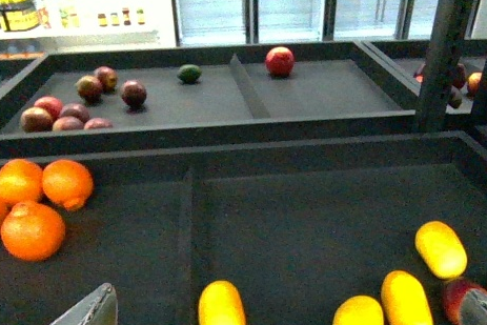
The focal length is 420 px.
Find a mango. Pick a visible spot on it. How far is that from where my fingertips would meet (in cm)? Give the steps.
Where the fingertips would meet: pixel (286, 302), depth ~ 10.0 cm
Mango: pixel (222, 313), depth ~ 55.6 cm
Ahead = object depth - fingertip depth = 55.6 - 10.0 = 45.6 cm
Right of the fingertips ~ -4.9 cm
Down from the fingertips ~ 11.8 cm
Total distance = sqrt(ahead**2 + right**2 + down**2) = sqrt(45.6**2 + (-4.9)**2 + 11.8**2) = 47.4 cm
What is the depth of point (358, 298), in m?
0.58
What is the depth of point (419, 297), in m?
0.57
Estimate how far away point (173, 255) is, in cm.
72.1
